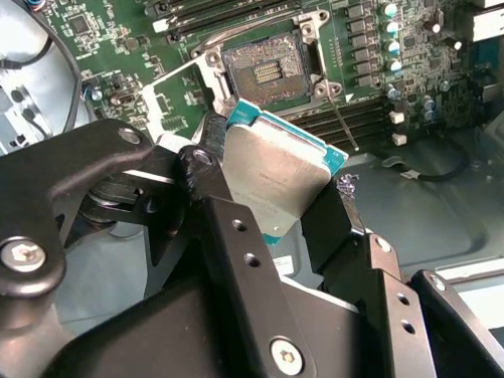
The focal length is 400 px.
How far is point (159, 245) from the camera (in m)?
0.109
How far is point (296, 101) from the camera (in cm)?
31.4
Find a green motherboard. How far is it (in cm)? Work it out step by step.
Position in the image: (321, 34)
Edges: (71, 48), (471, 48)
Size in the image = 471 - 71 = 400 px
Actual size ≈ 29.5 cm
Depth = focal length * actual size / size in the image = 400 * 29.5 / 400 = 29.5 cm
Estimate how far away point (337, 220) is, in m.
0.133
